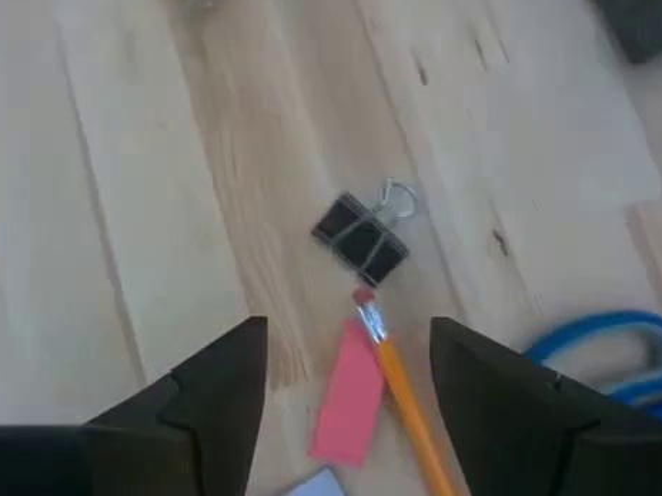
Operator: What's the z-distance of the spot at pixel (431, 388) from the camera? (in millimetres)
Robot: 175
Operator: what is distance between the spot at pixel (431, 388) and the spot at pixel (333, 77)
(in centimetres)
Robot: 12.9
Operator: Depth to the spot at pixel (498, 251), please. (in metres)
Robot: 0.185
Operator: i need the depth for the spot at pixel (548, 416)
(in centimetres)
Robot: 6.4
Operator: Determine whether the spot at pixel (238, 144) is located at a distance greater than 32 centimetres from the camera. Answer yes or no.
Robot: No
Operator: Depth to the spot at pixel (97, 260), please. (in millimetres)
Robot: 171
